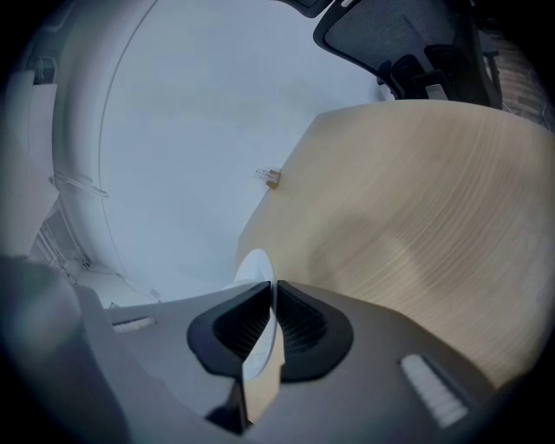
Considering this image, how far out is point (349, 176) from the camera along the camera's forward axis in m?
0.28

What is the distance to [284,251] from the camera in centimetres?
39.0

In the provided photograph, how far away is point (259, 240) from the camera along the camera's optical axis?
602mm

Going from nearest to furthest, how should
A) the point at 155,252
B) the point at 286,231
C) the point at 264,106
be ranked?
the point at 286,231
the point at 264,106
the point at 155,252

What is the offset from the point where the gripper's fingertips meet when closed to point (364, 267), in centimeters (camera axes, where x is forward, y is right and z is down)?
(6.9, 14.4, 2.1)

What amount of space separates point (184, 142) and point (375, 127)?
0.87 metres

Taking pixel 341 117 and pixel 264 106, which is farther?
pixel 264 106

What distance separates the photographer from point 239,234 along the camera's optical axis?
1.01 meters

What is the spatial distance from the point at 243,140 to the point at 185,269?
4.565 ft

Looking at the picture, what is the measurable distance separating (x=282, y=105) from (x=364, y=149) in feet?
1.82

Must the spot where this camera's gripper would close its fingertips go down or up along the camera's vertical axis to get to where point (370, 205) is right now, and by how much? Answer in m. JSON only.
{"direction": "up", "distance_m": 0.078}

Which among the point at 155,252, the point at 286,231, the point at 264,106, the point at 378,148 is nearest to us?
the point at 378,148

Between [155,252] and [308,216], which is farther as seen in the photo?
[155,252]

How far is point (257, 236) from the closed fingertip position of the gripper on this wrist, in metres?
0.54

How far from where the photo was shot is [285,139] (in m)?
0.66

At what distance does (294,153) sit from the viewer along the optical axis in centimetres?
66.2

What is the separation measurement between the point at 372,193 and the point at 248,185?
706mm

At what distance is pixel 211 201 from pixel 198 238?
1.277 ft

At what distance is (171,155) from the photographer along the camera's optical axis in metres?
0.62

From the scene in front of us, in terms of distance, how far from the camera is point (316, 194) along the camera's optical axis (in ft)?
1.20

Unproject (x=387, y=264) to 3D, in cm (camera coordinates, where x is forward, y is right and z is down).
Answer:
(14.7, 15.6, 6.4)

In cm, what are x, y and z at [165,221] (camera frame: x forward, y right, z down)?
(86.2, -88.6, 1.4)

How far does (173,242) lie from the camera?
98.8 cm

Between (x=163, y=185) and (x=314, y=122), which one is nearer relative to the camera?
(x=314, y=122)

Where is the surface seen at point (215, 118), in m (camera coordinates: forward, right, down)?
(0.554, -0.322, -0.535)

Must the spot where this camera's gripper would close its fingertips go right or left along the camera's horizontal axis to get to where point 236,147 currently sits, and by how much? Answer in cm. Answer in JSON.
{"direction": "left", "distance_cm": 21.7}

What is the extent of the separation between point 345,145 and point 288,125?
0.44m
